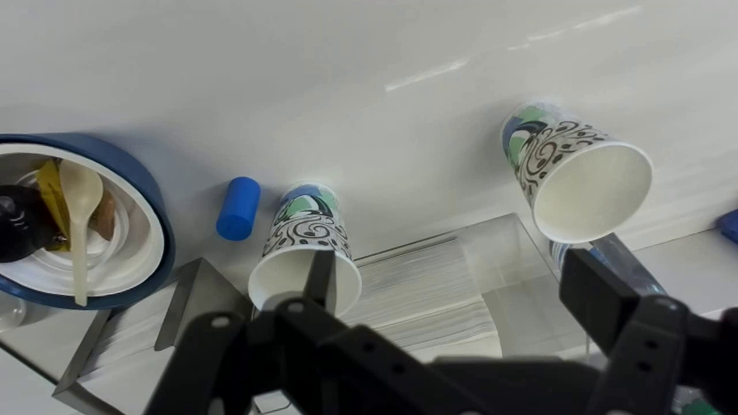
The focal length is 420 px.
Input: How wide is the blue cylinder, for grasping purposes?
A) 86 millimeters B) 28 millimeters C) 16 millimeters D) 49 millimeters
Output: B
Input: Estimate the true distance between the blue cylinder @ x=234, y=225 and the blue bowl @ x=83, y=144.
A) 127 millimeters B) 62 millimeters C) 30 millimeters D) 15 millimeters
Output: A
